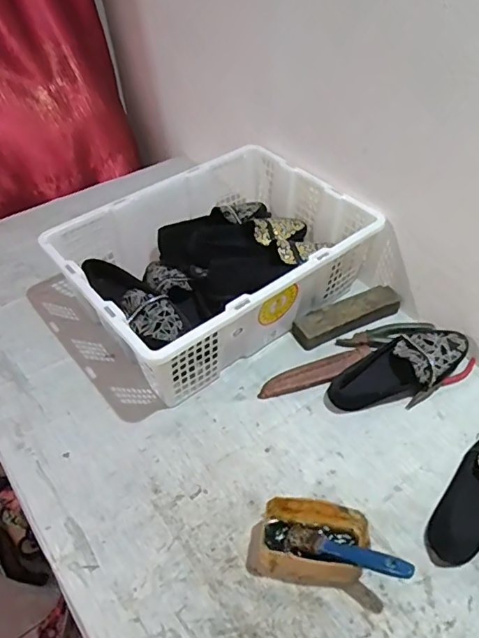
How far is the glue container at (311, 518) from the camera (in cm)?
61.9
